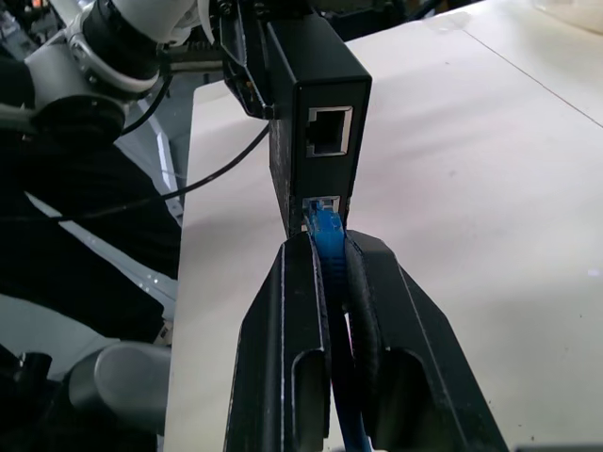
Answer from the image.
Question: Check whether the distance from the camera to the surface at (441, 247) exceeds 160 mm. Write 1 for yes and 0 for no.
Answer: 1

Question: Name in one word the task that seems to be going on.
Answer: Plugging

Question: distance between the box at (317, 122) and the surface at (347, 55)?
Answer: 21 mm.

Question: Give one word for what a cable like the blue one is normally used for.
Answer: Networking

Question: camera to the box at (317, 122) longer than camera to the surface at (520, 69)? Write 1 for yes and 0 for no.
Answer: 0

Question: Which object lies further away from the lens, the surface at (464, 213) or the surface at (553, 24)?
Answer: The surface at (553, 24).

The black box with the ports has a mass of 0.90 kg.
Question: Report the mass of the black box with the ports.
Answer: 0.90 kg

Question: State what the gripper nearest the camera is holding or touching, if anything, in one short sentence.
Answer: The gripper is holding a blue cable by its connector.

